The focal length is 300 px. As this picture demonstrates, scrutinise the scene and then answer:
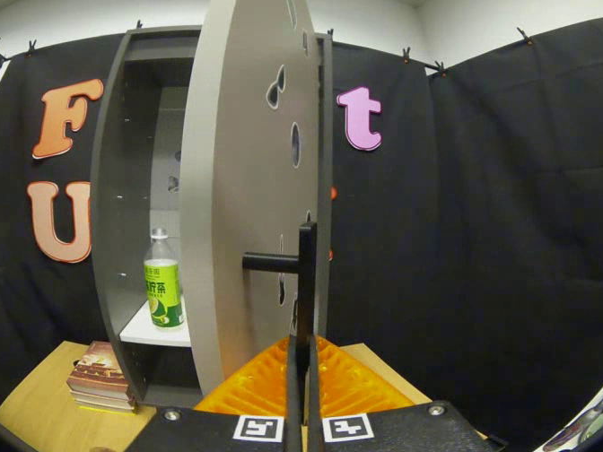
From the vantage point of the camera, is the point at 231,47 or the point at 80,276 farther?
the point at 80,276

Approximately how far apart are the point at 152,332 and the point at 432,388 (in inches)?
41.18

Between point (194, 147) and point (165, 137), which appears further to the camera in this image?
point (165, 137)

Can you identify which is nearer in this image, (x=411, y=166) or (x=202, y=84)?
(x=202, y=84)

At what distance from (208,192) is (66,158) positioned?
2.780 feet

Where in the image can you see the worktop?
(56,415)

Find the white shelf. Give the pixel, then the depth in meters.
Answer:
[154,332], 0.287 meters

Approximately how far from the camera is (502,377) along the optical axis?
612mm

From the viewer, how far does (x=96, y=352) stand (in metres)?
0.375

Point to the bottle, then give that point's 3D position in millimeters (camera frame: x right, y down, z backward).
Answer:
(162,282), at (-148, 72, -281)

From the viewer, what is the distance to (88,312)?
65.5 cm

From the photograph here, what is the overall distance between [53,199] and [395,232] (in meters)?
1.058

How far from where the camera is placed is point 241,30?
10.4 cm

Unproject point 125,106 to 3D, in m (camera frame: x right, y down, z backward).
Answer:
(-0.218, -0.163, -0.278)

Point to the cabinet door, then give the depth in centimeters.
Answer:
[234,174], 11.7 centimeters

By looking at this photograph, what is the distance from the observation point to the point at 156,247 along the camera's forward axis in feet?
0.944

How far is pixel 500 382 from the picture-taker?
0.610 meters

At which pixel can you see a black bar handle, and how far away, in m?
[304, 282], 0.122 m

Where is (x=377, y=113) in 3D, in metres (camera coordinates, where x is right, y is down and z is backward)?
(0.242, -0.400, -0.825)

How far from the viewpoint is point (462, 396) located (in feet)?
2.375

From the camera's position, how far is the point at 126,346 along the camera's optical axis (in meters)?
0.278
